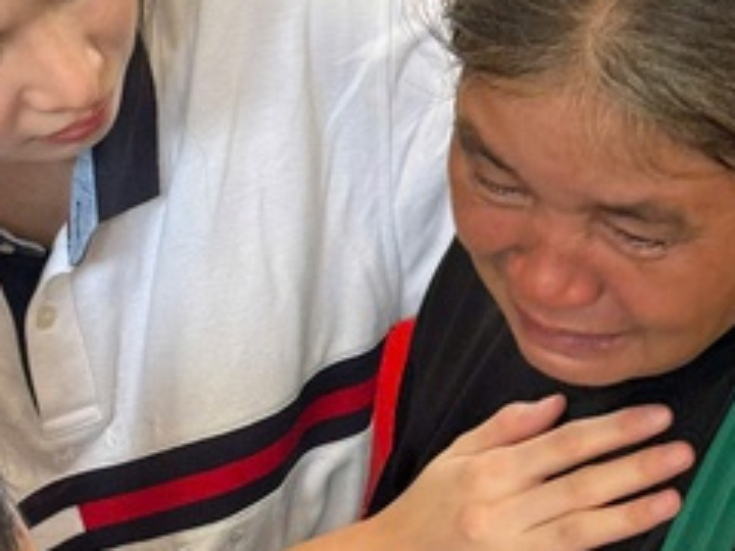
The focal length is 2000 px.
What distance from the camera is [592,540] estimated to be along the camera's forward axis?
0.90m

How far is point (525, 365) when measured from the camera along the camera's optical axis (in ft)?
3.34

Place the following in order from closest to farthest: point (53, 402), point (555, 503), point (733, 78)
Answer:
1. point (733, 78)
2. point (555, 503)
3. point (53, 402)

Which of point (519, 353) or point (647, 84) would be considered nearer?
point (647, 84)

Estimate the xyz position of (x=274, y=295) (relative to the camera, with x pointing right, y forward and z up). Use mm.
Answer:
(-55, 1170, -12)

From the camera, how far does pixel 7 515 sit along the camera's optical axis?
0.87m

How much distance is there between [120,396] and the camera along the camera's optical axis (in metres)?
1.18

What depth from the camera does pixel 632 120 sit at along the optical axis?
786mm

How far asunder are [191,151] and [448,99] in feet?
0.50

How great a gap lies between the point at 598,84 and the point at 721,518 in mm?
191

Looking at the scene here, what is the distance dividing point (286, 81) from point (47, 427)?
0.81ft

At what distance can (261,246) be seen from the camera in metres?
1.17

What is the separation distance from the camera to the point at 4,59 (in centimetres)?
99

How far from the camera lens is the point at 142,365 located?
3.85 feet

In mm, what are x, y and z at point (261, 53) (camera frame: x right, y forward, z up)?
(-62, 1166, 129)

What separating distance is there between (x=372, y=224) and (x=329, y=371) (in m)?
0.10

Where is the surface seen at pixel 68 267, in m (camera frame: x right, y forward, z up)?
(-0.17, 1.14, 0.00)

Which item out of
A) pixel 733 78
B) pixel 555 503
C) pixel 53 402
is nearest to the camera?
pixel 733 78

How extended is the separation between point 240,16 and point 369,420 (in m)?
0.26

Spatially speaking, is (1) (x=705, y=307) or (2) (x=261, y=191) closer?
(1) (x=705, y=307)

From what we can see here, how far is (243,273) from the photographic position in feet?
3.83

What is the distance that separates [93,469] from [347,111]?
0.26 metres

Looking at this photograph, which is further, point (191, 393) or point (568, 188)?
point (191, 393)
